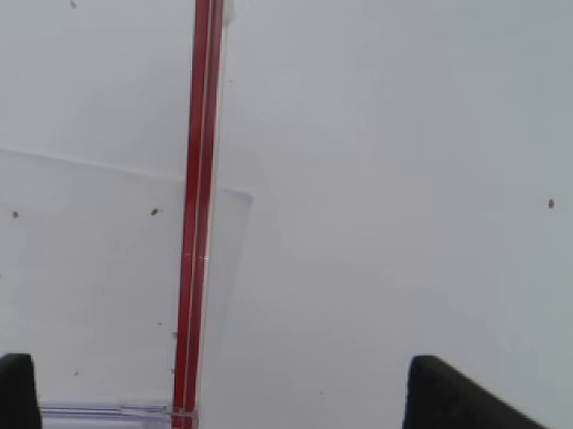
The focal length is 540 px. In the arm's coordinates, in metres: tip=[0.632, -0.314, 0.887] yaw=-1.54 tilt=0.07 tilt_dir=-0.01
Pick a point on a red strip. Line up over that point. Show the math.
Red strip: pixel (213, 19)
Spot straight below the gripper: (219, 242)
Gap right in the image: about -0.002 m
Gap up in the image: about 0.088 m
Image right, in the arm's axes = (cos(yaw), sin(yaw)) = (cos(-1.54), sin(-1.54)) = (0.031, -1.000)
Image up, in the arm's axes = (-sin(yaw), cos(yaw)) = (1.000, 0.031)
Move = gap right * image right + gap up * image up = -0.002 * (0.031, -1.000) + 0.088 * (1.000, 0.031) = (0.088, 0.005) m
Goal = tip + move = (0.632, -0.314) + (0.088, 0.005) = (0.720, -0.309) m
Length of the move = sqrt(0.088^2 + 0.005^2) = 0.088 m
Lined up already (within 0.02 m)? 0.088 >= 0.02, so no
